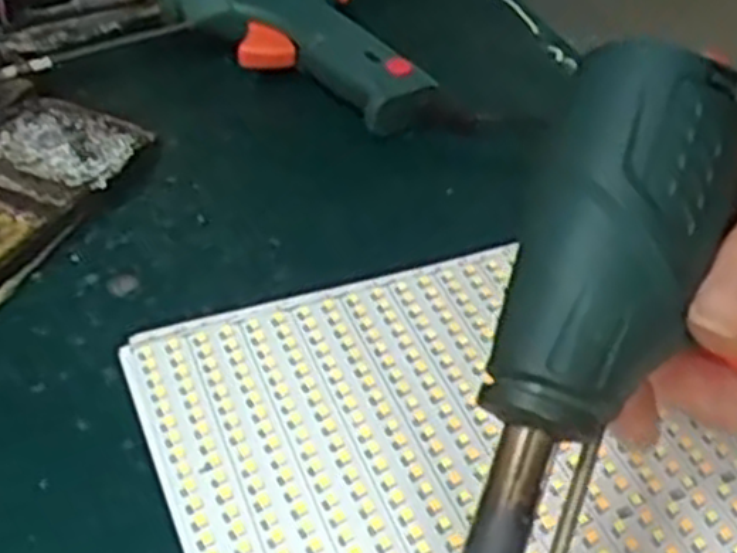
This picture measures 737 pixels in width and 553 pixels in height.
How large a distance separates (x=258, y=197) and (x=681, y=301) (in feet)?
0.878

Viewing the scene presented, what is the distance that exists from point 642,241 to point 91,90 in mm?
351

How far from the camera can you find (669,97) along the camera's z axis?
0.703 ft

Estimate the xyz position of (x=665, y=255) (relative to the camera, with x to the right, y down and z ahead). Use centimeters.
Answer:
(6.2, -0.4, 21.1)

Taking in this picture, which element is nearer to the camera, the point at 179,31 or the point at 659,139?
the point at 659,139

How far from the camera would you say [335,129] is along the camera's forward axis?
1.602ft

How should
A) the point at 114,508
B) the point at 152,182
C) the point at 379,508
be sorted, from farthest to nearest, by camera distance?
the point at 152,182 > the point at 114,508 > the point at 379,508

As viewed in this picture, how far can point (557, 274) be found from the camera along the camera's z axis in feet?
0.712

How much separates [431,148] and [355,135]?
3.7 centimetres

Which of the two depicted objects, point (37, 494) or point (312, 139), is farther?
point (312, 139)

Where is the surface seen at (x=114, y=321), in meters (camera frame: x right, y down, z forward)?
(-0.096, 0.017, 0.392)

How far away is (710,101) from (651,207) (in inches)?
1.10

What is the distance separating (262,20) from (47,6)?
127mm

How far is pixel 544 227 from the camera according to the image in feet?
0.735

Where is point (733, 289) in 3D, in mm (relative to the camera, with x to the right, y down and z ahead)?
(77, 3, 212)

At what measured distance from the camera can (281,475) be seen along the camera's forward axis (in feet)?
0.989

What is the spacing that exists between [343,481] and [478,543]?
0.308 feet

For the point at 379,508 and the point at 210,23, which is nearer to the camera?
the point at 379,508

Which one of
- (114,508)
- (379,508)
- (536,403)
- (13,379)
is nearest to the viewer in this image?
(536,403)

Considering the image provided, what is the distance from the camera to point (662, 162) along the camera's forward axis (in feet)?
0.695

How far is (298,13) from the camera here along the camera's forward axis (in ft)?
1.700

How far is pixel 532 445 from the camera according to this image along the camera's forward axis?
0.212 m

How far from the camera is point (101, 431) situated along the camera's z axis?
351mm
